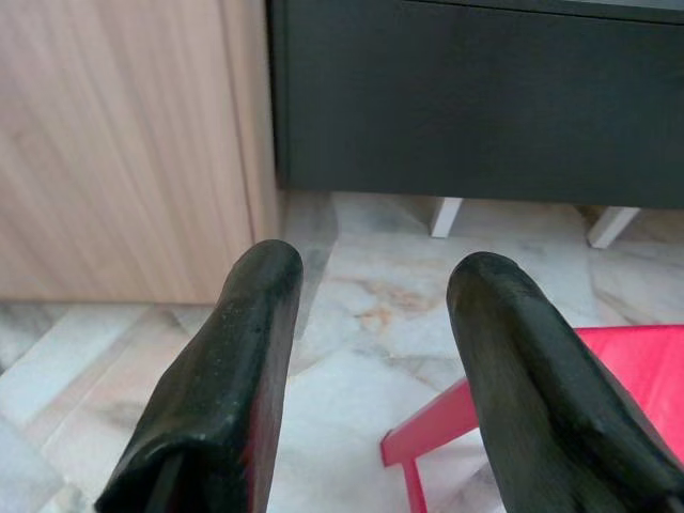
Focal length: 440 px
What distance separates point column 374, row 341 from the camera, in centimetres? 82.0 cm
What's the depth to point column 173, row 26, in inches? 14.9 in
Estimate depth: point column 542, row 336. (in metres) 0.069 m
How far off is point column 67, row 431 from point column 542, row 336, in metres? 0.808 m
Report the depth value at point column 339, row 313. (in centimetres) 85.1 cm
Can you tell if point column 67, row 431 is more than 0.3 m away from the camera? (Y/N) Y
